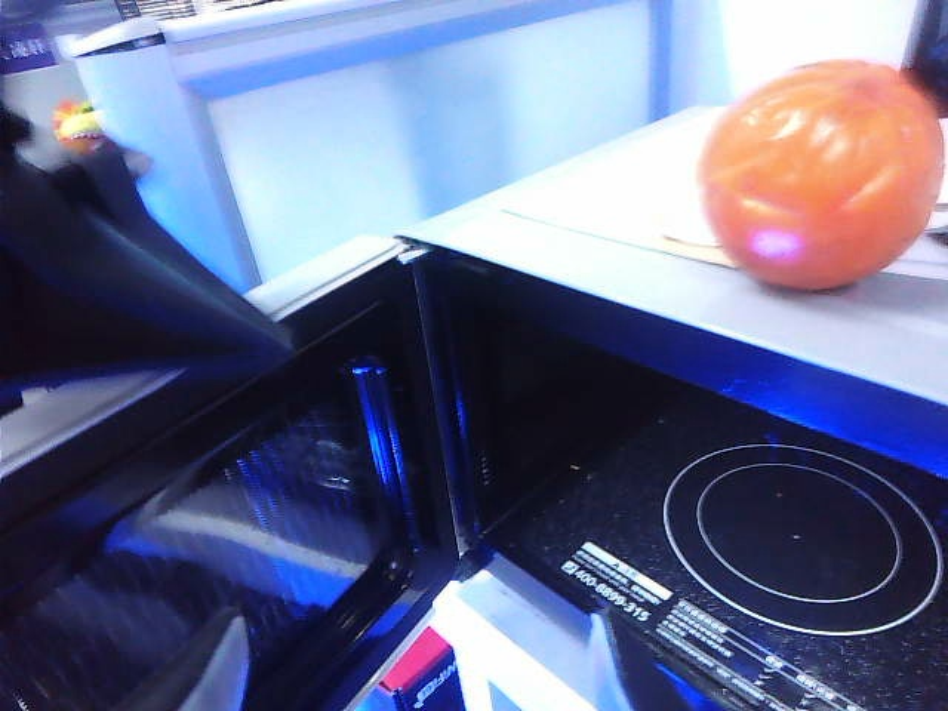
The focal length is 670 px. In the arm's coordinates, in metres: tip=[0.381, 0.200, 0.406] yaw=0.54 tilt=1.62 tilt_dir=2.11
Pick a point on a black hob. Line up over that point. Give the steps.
Black hob: at (765, 548)
Spot straight below the gripper: below the picture
Gap right in the picture: about 0.161 m
Gap up in the picture: about 0.250 m
Picture right, in the arm's axes = (cos(yaw), sin(yaw)) = (cos(0.54), sin(0.54)) = (0.858, 0.514)
Picture up, in the arm's axes = (-sin(yaw), cos(yaw)) = (-0.514, 0.858)
Move = gap right * picture right + gap up * picture up = 0.161 * (0.858, 0.514) + 0.250 * (-0.514, 0.858) = (0.010, 0.297) m
Goal = tip + move = (0.381, 0.200) + (0.010, 0.297) = (0.391, 0.497) m
Length of the move = sqrt(0.010^2 + 0.297^2) = 0.297 m
Lined up before the move (within 0.02 m)? 0.297 >= 0.02, so no
